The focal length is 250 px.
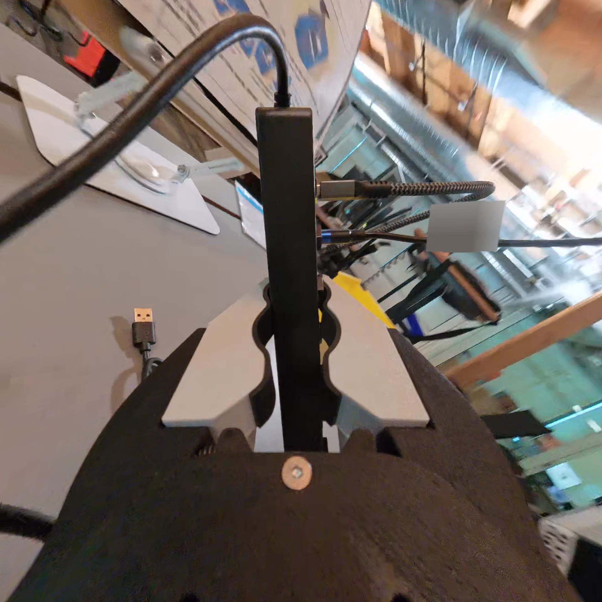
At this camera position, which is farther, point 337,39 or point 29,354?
point 337,39

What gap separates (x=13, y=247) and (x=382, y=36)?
20.790ft

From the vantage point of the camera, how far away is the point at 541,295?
405.8cm

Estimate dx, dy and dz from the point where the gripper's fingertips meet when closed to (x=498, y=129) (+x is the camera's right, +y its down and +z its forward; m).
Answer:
(2.857, -2.465, 3.509)

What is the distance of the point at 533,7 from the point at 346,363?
398.0cm

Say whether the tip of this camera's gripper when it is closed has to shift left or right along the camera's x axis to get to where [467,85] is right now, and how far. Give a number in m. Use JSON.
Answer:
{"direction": "right", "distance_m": 2.558}

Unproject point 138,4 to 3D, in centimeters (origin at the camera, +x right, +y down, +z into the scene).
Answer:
(-11.3, -20.6, 17.5)

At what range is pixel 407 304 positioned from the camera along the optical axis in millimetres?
1774

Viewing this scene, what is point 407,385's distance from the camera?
7.3 cm

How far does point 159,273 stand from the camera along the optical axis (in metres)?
0.26

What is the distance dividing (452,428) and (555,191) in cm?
503.2

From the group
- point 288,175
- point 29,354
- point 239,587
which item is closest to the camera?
point 239,587

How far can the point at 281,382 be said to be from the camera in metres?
0.11

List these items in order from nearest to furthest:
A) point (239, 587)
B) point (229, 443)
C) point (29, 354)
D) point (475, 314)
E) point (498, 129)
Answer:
point (239, 587) < point (229, 443) < point (29, 354) < point (475, 314) < point (498, 129)

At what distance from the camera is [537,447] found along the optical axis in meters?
4.00

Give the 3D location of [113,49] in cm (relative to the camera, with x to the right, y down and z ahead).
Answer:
(-14.1, -18.9, 19.0)

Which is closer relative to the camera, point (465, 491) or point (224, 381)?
point (465, 491)

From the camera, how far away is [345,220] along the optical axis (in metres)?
3.95

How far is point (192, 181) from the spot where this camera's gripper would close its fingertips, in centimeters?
44.4

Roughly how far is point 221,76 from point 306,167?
0.751ft

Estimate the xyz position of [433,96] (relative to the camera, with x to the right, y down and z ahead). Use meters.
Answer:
(2.327, -3.579, 4.426)

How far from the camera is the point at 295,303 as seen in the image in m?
0.10

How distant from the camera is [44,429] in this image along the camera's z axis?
0.13 metres

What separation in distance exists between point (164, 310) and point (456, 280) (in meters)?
1.78

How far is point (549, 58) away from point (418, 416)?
328.1 centimetres

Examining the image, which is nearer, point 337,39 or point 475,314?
point 337,39

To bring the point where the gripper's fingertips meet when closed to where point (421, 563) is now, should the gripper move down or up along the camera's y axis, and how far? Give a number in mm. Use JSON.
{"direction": "down", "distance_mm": 56}
